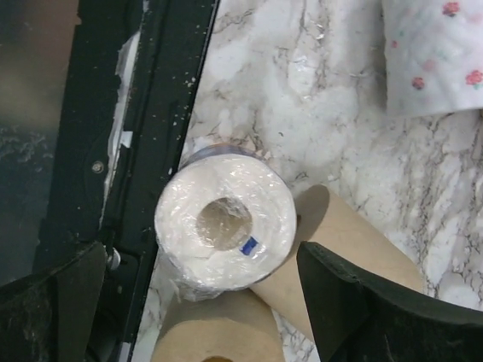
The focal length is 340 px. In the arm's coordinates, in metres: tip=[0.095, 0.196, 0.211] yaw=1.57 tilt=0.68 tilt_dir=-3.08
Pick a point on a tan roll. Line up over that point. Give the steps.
Tan roll: pixel (227, 333)
Spot straight below the gripper: (211, 205)
Offset right in the image ≈ 0.012 m
Offset up in the image ≈ -0.103 m
Image right, in the arm's axes = (cos(yaw), sin(yaw)) = (cos(1.57), sin(1.57)) = (0.001, 1.000)
Image up, in the arm's axes = (-sin(yaw), cos(yaw)) = (-1.000, 0.001)
Move = offset right · image right + offset up · image up = 0.012 · (0.001, 1.000) + (-0.103) · (-1.000, 0.001) = (0.103, 0.012) m
New position = tip + move = (0.095, 0.196) + (0.103, 0.012) = (0.198, 0.208) m
Distance to move = √(0.103² + 0.012²) = 0.104 m
Lined up before the move (within 0.02 m)? 0.104 ≥ 0.02, so no
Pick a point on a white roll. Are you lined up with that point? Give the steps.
White roll: pixel (225, 219)
Spot straight below the gripper: (211, 205)
Offset right in the image ≈ 0.010 m
Offset up in the image ≈ -0.011 m
Image right, in the arm's axes = (cos(yaw), sin(yaw)) = (cos(1.57), sin(1.57)) = (0.001, 1.000)
Image up, in the arm's axes = (-sin(yaw), cos(yaw)) = (-1.000, 0.001)
Move = offset right · image right + offset up · image up = 0.010 · (0.001, 1.000) + (-0.011) · (-1.000, 0.001) = (0.011, 0.010) m
New position = tip + move = (0.095, 0.196) + (0.011, 0.010) = (0.106, 0.206) m
Distance to move = √(0.011² + 0.010²) = 0.015 m
Lined up (within 0.02 m)? 0.015 < 0.02, so yes
